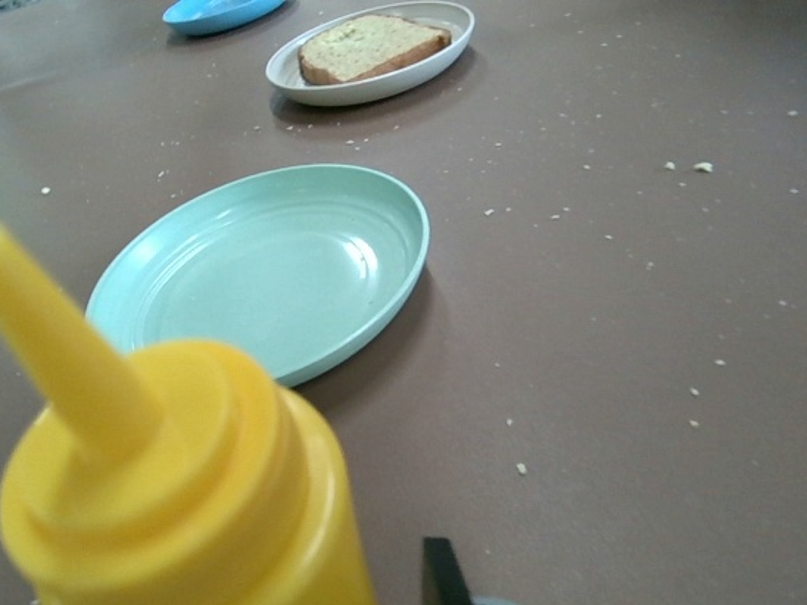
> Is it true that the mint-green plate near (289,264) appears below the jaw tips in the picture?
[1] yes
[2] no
[2]
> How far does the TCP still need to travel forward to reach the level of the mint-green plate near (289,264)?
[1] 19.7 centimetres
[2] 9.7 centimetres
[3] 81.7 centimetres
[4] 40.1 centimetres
[1]
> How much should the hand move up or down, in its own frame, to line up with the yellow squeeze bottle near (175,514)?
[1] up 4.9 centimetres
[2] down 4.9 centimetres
[1]
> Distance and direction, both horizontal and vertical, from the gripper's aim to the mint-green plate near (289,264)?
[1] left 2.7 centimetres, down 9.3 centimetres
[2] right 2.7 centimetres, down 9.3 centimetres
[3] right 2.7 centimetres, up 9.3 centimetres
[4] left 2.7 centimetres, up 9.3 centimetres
[4]
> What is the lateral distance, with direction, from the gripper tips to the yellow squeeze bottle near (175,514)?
left 1.4 centimetres
